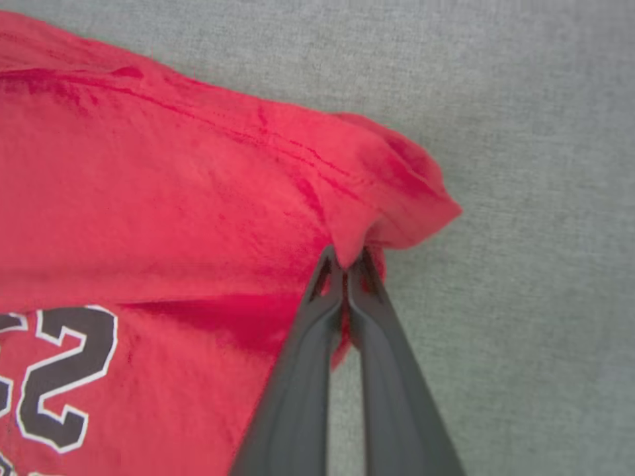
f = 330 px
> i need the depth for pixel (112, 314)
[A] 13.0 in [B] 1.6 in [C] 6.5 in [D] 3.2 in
[C] 6.5 in
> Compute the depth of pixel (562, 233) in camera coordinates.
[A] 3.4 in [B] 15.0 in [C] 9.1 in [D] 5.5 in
[D] 5.5 in
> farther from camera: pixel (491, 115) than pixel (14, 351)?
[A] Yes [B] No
[B] No
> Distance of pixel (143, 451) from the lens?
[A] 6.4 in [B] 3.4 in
[A] 6.4 in
